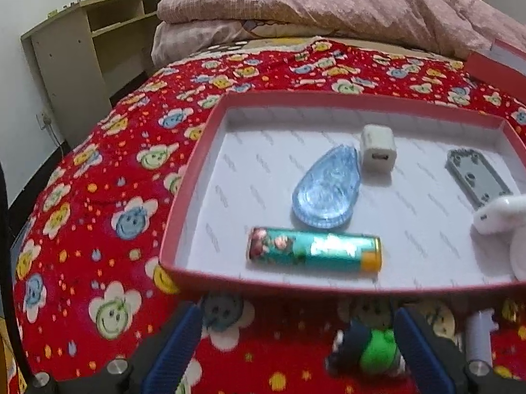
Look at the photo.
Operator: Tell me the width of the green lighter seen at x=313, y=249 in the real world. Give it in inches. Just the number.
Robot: 0.8
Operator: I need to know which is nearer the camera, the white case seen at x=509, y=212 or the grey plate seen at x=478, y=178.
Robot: white case
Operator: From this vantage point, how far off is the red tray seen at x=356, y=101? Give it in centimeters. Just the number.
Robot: 24.2
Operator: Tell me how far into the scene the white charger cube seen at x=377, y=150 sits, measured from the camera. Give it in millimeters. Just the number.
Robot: 205
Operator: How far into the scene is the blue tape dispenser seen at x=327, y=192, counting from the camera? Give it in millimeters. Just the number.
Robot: 197
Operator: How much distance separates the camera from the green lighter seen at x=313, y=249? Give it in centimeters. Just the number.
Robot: 17.2
